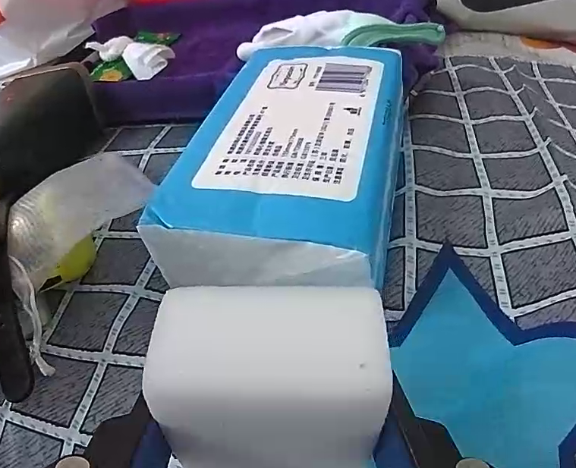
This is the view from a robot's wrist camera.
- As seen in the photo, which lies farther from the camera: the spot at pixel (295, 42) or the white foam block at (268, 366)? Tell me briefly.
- It would be the spot at pixel (295, 42).
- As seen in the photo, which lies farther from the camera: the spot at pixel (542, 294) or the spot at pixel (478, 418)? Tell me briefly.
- It would be the spot at pixel (542, 294).
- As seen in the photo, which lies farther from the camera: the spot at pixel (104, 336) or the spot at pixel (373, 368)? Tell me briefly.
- It would be the spot at pixel (104, 336).
